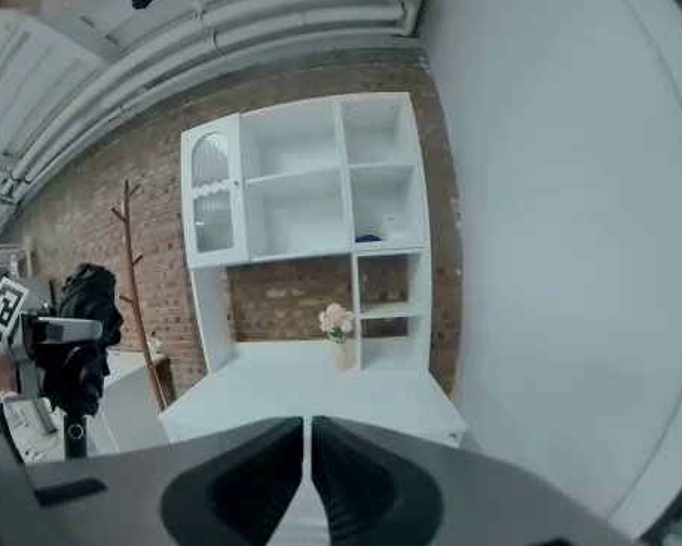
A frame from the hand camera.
Query: Find the real distance, not the image one, between the spot at (450,296) and the spot at (375,307).
A. 1.481 m B. 0.467 m C. 0.832 m
Result: B.
Query: How far from the spot at (360,226) is the spot at (403,232)?
A. 0.433 m B. 0.137 m C. 0.244 m
Result: C.
Query: Say the depth of the spot at (375,307).
A. 0.666 m B. 1.036 m C. 0.428 m
Result: B.
Query: Give the depth of the spot at (403,232) relative to the camera.
A. 1.628 m B. 0.894 m
Result: B.
Query: Where along the depth axis is the spot at (180,439), counting from the camera?
A. 0.527 m B. 0.929 m
Result: A.
